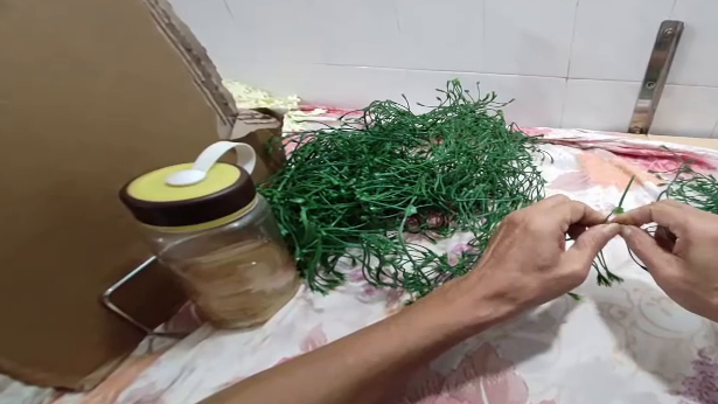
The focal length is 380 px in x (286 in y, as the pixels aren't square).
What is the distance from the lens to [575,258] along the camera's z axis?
0.24 m

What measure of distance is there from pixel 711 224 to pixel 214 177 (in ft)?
1.13

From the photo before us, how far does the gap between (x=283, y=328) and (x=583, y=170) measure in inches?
16.66

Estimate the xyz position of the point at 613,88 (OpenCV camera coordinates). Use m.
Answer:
(0.419, -0.259, 0.533)

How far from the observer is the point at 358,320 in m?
0.39

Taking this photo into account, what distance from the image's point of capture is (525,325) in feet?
1.06

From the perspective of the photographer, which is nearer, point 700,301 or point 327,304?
point 700,301

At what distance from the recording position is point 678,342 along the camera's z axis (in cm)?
26.2

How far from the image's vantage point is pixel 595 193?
0.43m

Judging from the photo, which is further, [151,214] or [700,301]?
[151,214]

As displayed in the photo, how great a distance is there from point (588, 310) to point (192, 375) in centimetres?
32.1

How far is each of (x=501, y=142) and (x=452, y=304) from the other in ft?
0.98

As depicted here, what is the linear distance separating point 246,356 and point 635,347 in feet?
1.02

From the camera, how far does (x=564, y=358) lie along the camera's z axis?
29.0cm

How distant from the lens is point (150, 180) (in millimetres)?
321

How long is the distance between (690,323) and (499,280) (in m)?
0.20

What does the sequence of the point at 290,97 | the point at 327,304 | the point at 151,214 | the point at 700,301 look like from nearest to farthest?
the point at 700,301 < the point at 151,214 < the point at 327,304 < the point at 290,97

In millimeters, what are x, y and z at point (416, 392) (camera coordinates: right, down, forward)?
(46, 187, 316)

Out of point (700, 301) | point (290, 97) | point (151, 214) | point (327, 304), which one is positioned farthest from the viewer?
point (290, 97)

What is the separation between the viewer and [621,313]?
0.989 ft

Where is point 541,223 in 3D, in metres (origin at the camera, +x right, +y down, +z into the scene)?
(0.122, 0.024, 0.249)

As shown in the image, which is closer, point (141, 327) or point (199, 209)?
point (199, 209)

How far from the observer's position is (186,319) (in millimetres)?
458
